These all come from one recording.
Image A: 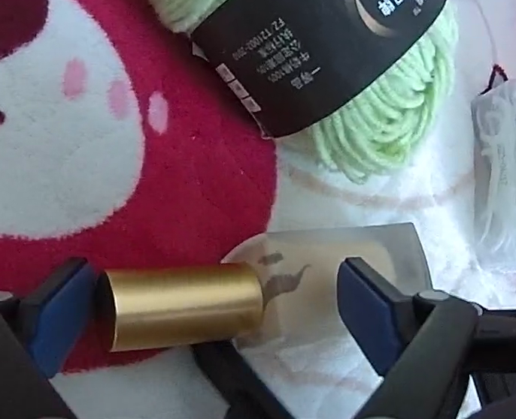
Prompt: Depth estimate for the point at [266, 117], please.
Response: ~16.8 centimeters

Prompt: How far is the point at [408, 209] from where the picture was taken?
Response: ~22.8 centimeters

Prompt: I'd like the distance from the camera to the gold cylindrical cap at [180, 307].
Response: ~14.3 centimeters

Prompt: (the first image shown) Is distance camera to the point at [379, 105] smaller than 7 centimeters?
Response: nope

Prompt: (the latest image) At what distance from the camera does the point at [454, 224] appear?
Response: ~24.4 centimeters

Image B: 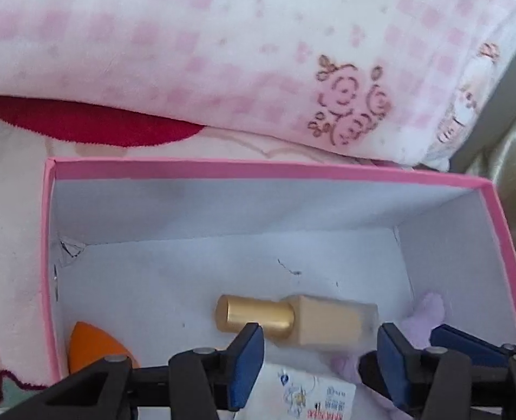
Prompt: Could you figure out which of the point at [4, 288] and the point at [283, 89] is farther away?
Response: the point at [283, 89]

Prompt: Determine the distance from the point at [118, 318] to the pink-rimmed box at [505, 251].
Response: ~26.6 centimeters

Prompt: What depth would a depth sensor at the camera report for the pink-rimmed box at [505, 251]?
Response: ~25.1 centimeters

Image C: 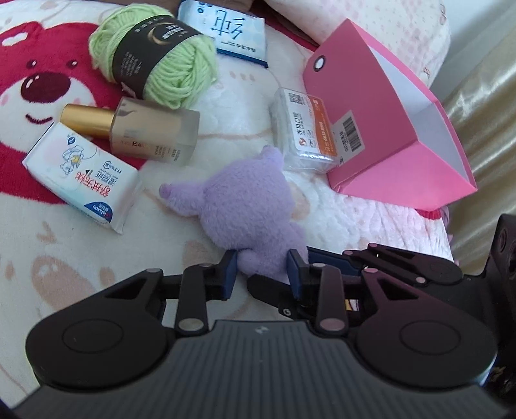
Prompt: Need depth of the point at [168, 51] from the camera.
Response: ~13.4 centimeters

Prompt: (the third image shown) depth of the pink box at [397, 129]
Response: ~17.4 centimeters

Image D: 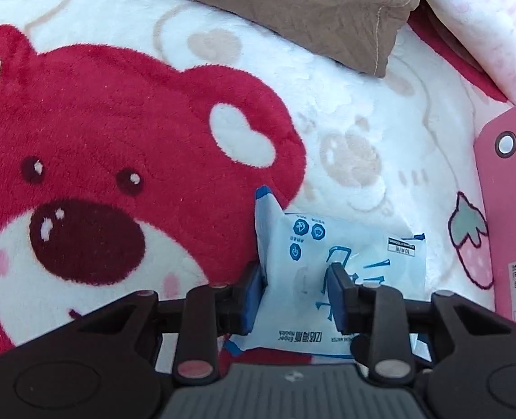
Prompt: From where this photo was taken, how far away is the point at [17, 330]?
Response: ~11.4 centimeters

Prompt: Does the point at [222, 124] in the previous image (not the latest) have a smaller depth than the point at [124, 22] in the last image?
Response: nope

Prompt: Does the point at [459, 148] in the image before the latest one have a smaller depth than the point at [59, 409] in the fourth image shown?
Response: nope

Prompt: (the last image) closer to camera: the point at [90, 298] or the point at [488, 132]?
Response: the point at [90, 298]

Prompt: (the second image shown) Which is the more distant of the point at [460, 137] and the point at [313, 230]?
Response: the point at [460, 137]

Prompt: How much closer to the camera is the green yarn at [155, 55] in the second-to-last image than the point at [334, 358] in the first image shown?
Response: 6.4 centimeters

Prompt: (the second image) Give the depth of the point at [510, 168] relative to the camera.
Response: ~55.1 centimeters

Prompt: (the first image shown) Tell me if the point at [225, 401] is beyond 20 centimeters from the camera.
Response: nope

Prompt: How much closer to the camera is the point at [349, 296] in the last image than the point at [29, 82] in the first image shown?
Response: 4.3 centimeters

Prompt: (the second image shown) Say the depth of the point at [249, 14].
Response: ~22.8 centimeters

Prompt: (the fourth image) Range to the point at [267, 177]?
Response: ~18.4 centimeters

